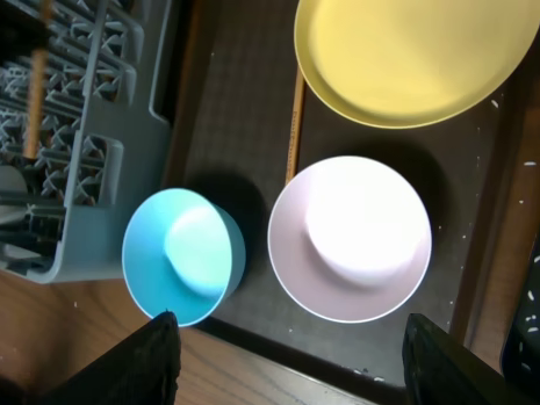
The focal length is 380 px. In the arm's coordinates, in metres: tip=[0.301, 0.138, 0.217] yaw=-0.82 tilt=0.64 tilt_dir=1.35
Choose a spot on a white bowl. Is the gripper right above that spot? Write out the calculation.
White bowl: pixel (348, 233)
Where the gripper would land: (393, 277)
Gap right in the image ~ -0.036 m
Gap up in the image ~ 0.033 m
Image right, in the arm's axes = (cos(yaw), sin(yaw)) = (cos(-0.82), sin(-0.82)) = (0.682, -0.731)
Image up, in the arm's axes = (-sin(yaw), cos(yaw)) = (0.731, 0.682)
Move = gap right * image right + gap up * image up = -0.036 * (0.682, -0.731) + 0.033 * (0.731, 0.682) = (0.000, 0.049) m
Goal = tip + move = (0.301, 0.138) + (0.000, 0.049) = (0.301, 0.187) m
Length of the move = sqrt(0.000**2 + 0.049**2) = 0.049 m
Lined up (within 0.02 m)? 0.049 >= 0.02, so no
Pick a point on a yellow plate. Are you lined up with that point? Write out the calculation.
Yellow plate: pixel (404, 59)
Where the gripper would land: (393, 277)
Gap right in the image ~ 0.010 m
Gap up in the image ~ 0.175 m
Image right, in the arm's axes = (cos(yaw), sin(yaw)) = (cos(-0.82), sin(-0.82)) = (0.682, -0.731)
Image up, in the arm's axes = (-sin(yaw), cos(yaw)) = (0.731, 0.682)
Move = gap right * image right + gap up * image up = 0.010 * (0.682, -0.731) + 0.175 * (0.731, 0.682) = (0.135, 0.112) m
Goal = tip + move = (0.301, 0.138) + (0.135, 0.112) = (0.436, 0.250) m
Length of the move = sqrt(0.135**2 + 0.112**2) = 0.175 m
Lined up (within 0.02 m)? 0.175 >= 0.02, so no
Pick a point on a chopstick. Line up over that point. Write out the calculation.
Chopstick: pixel (294, 145)
Where the gripper would land: (393, 277)
Gap right in the image ~ -0.087 m
Gap up in the image ~ 0.113 m
Image right, in the arm's axes = (cos(yaw), sin(yaw)) = (cos(-0.82), sin(-0.82)) = (0.682, -0.731)
Image up, in the arm's axes = (-sin(yaw), cos(yaw)) = (0.731, 0.682)
Move = gap right * image right + gap up * image up = -0.087 * (0.682, -0.731) + 0.113 * (0.731, 0.682) = (0.023, 0.141) m
Goal = tip + move = (0.301, 0.138) + (0.023, 0.141) = (0.324, 0.279) m
Length of the move = sqrt(0.023**2 + 0.141**2) = 0.143 m
Lined up to begin with (within 0.02 m)? 0.143 >= 0.02, so no
